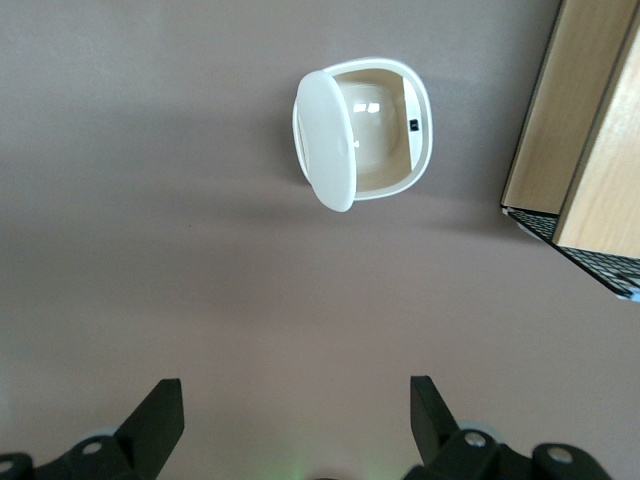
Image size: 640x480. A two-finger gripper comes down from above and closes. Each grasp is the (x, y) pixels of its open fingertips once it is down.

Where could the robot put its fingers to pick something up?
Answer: [[280, 160], [363, 137]]

